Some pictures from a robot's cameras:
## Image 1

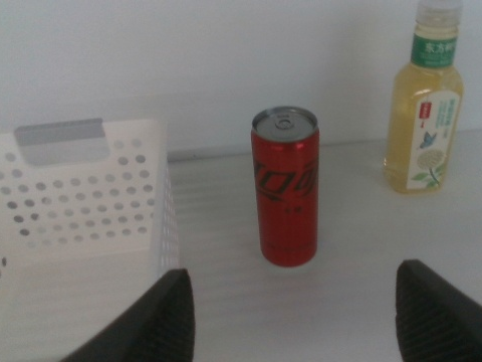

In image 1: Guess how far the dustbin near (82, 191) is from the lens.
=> 41.0 cm
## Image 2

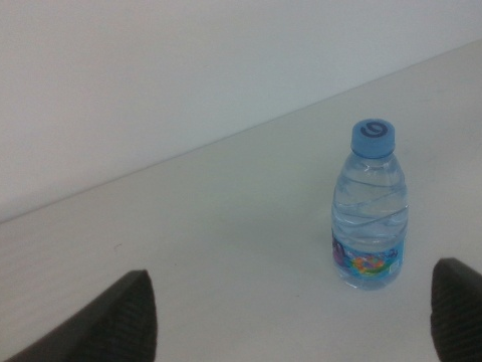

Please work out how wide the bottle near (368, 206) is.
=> 5.9 cm
